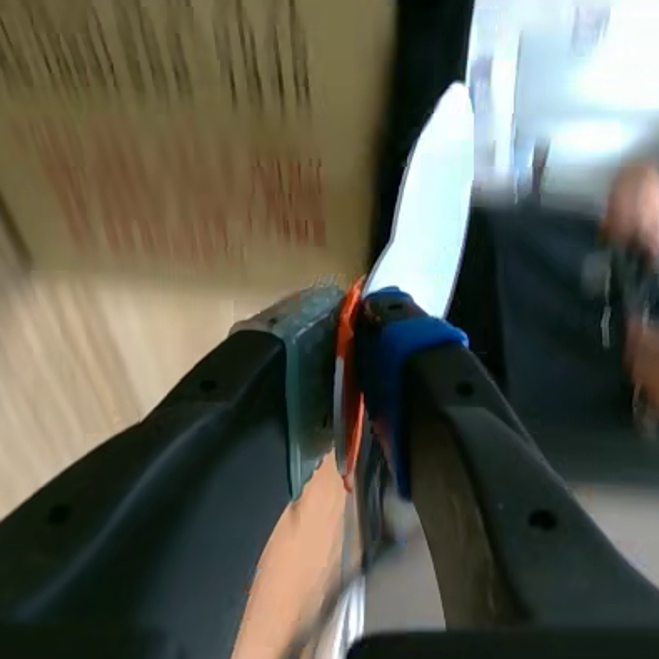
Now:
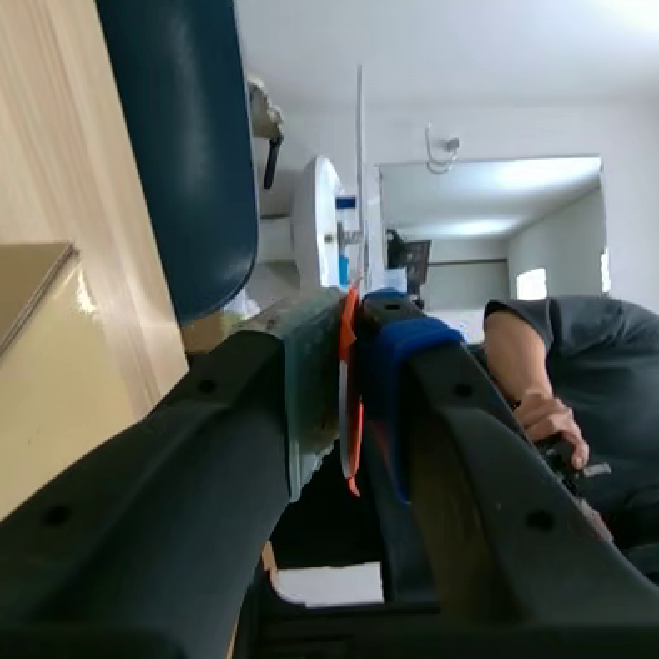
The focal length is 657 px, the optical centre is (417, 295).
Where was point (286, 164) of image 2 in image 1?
hidden
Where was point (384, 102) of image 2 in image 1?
out of view
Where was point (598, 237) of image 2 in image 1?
out of view
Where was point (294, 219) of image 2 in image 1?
hidden
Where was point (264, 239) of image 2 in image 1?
hidden
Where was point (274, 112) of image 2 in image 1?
out of view
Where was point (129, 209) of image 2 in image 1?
out of view
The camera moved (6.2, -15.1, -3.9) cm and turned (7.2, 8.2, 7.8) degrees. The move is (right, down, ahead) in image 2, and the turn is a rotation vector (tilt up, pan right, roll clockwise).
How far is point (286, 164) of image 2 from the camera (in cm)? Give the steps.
In image 1: hidden, so can't triangulate
Depth by eye: about 258.0 cm
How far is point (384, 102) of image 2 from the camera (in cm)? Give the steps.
In image 1: out of view, so can't triangulate
Depth by eye: about 252.1 cm
